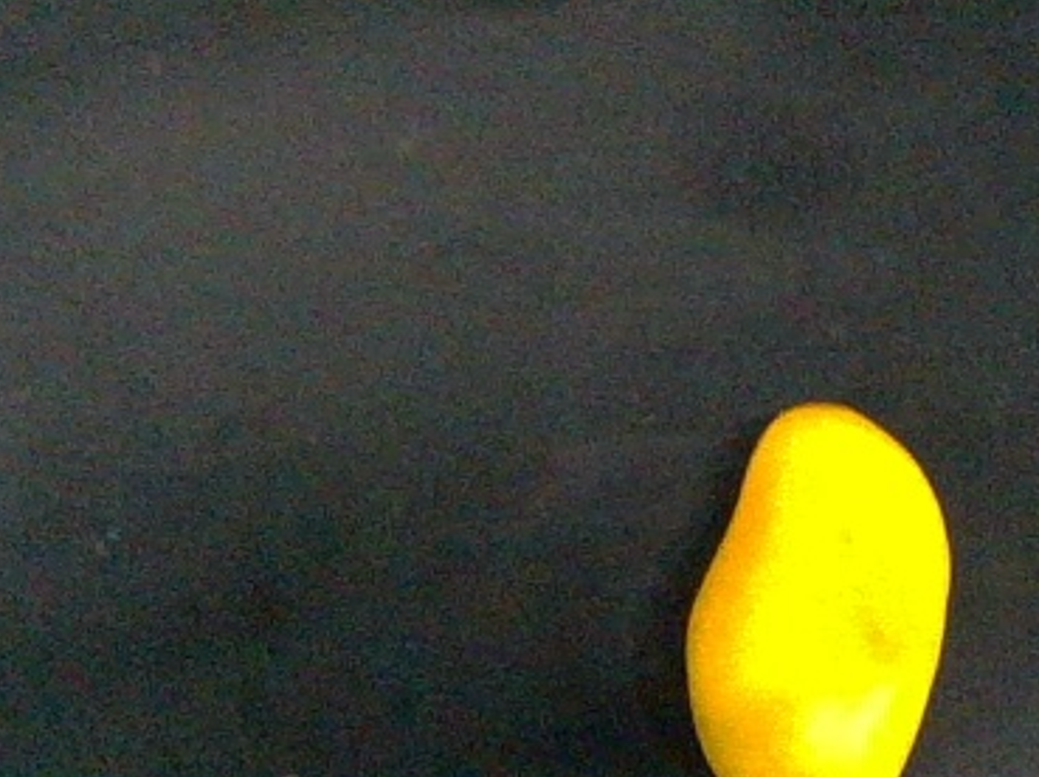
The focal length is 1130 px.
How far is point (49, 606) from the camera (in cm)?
32.1
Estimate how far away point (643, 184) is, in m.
0.38
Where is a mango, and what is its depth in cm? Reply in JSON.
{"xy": [817, 615], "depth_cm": 26.8}
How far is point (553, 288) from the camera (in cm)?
36.5
